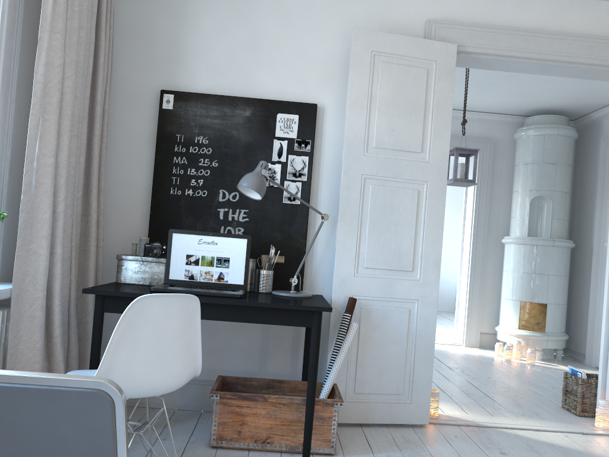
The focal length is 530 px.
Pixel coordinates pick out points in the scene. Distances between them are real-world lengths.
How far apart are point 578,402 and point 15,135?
390cm

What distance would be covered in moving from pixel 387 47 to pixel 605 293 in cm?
224

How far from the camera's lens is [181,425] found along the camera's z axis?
2.90 meters

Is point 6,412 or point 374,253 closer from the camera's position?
point 6,412

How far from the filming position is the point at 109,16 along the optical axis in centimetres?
304

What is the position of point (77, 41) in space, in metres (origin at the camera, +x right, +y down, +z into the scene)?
(-1.10, -0.95, 2.56)

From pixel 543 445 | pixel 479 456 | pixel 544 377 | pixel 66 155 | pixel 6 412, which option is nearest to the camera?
pixel 6 412

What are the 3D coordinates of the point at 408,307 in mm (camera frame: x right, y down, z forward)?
(629, 417, 3180)

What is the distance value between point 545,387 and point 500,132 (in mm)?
3200

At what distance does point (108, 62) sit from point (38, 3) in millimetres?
467

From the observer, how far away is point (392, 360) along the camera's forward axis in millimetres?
3149

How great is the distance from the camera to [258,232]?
3.18 m

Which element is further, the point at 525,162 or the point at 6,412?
the point at 525,162

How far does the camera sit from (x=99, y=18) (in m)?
2.93

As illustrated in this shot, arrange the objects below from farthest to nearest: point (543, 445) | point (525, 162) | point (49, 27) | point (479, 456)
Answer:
point (525, 162) → point (543, 445) → point (479, 456) → point (49, 27)

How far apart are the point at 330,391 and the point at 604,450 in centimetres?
164

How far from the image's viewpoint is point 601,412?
3.42 m

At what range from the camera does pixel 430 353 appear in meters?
3.20

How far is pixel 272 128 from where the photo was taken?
3.20 metres

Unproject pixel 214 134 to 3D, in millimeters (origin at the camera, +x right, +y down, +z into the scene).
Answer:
(-540, -627, 3183)

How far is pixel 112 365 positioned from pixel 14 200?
1226 mm

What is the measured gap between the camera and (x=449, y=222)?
34.1 ft

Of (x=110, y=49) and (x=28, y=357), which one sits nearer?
(x=28, y=357)
